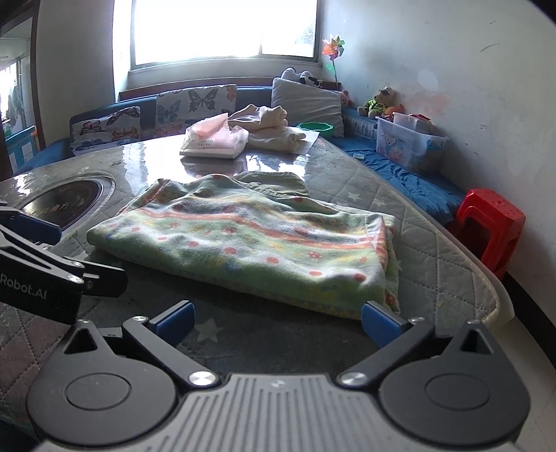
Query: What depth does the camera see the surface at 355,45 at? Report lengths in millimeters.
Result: 1829 millimeters
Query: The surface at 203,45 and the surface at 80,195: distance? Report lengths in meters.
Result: 2.712 meters
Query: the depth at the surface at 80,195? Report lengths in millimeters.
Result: 363 millimeters
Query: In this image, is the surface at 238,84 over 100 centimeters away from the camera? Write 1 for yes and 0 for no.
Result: 1
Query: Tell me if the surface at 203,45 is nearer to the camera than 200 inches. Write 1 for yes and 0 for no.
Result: 1
